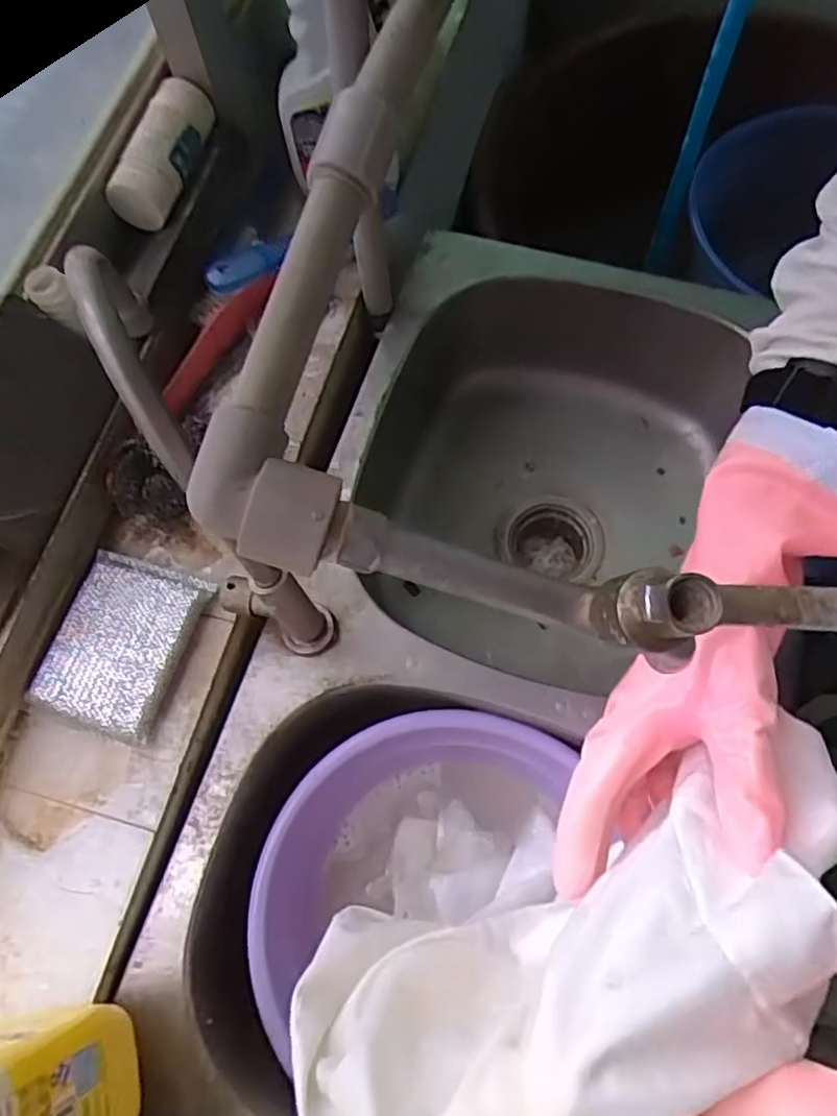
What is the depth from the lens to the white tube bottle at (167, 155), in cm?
56.1
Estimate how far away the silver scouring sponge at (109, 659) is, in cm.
51.5
